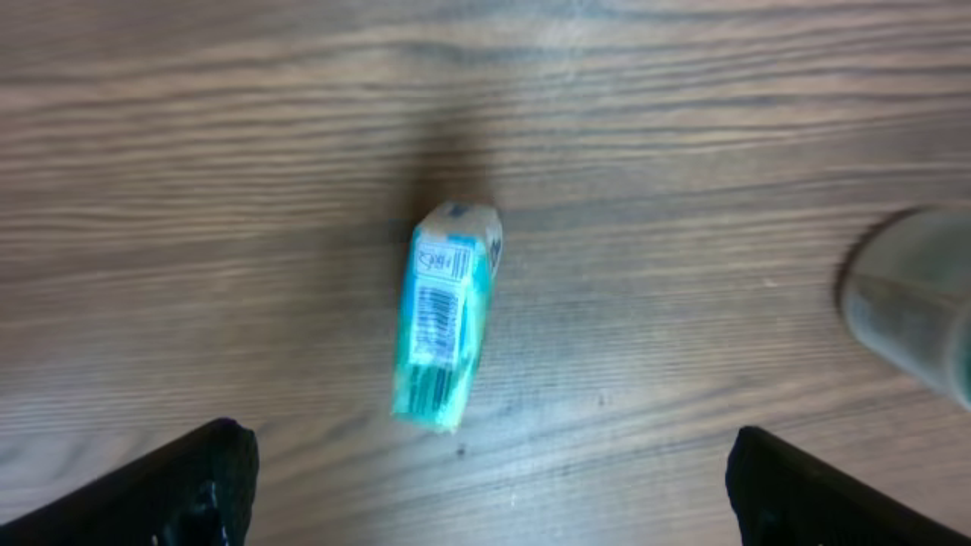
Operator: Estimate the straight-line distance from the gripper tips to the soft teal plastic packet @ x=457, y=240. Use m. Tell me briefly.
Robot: About 0.071m.
